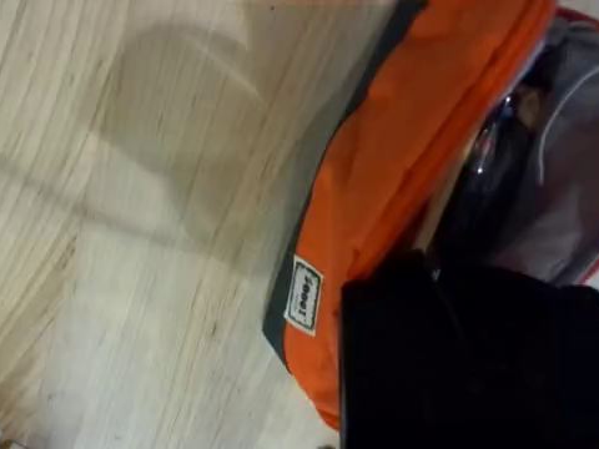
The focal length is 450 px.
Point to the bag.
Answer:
(398, 162)

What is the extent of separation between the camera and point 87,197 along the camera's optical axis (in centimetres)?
23.0

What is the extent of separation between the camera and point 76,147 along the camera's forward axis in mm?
220

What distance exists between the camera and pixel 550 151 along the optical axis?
192mm

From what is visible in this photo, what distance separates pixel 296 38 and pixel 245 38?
0.023 m

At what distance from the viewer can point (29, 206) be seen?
0.229 meters

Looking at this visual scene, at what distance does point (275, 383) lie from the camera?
0.296 meters

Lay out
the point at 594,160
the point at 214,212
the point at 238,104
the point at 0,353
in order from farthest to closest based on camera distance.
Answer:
the point at 0,353
the point at 214,212
the point at 238,104
the point at 594,160

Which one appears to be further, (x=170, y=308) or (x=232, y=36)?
(x=170, y=308)

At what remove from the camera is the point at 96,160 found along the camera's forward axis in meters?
0.223

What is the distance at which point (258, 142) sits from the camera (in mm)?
228

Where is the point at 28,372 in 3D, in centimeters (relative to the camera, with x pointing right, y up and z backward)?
(-15.3, -8.4, -26.9)

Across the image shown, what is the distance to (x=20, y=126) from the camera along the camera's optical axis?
0.213m

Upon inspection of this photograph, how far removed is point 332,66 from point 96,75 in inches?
4.15

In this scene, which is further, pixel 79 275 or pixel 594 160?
pixel 79 275

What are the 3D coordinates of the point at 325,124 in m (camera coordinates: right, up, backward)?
(0.013, 0.050, -0.228)

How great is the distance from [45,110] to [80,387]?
16.2 cm

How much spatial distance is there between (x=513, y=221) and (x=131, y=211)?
184mm
